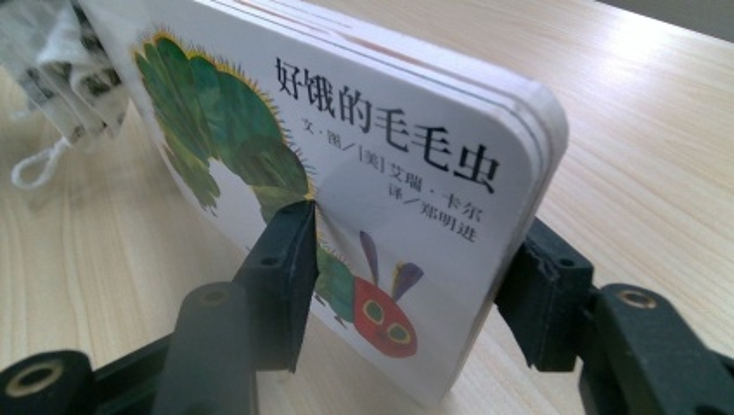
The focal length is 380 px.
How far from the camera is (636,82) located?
0.290 m

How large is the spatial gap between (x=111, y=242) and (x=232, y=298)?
18.2 centimetres

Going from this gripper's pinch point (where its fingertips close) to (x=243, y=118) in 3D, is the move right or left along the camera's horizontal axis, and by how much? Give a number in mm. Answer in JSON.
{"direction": "left", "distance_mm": 41}

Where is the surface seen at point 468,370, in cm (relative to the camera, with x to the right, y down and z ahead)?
(4.1, 6.6, 15.0)

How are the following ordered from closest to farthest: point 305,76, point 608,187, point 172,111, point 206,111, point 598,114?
1. point 305,76
2. point 206,111
3. point 172,111
4. point 608,187
5. point 598,114

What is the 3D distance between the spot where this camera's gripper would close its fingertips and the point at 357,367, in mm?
73

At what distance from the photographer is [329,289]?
133 mm

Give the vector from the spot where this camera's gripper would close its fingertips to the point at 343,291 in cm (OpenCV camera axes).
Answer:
(-1.6, 2.1, 0.9)

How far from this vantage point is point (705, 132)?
0.246 metres

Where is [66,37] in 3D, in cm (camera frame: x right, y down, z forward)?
(-14.3, -8.1, 17.8)

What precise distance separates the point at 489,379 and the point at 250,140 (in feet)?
0.415

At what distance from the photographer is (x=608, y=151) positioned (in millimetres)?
237

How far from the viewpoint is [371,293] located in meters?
0.100

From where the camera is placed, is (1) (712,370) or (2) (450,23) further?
(2) (450,23)

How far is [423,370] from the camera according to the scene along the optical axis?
10.9 centimetres

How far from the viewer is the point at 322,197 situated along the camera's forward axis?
0.091 metres

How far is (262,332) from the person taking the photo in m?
0.070

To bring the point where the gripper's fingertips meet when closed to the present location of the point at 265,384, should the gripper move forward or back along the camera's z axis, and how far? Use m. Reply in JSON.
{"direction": "forward", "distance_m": 0.037}

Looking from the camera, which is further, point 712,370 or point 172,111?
point 172,111

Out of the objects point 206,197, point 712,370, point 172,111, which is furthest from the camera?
point 206,197

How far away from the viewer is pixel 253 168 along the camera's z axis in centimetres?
11.8

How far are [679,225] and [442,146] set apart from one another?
20.7cm

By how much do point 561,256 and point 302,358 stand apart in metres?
0.119

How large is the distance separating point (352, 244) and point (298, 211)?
0.015 meters

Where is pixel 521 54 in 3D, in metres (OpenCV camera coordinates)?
(0.135, -0.133, 0.326)

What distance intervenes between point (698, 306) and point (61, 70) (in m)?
0.320

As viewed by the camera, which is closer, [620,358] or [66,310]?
[620,358]
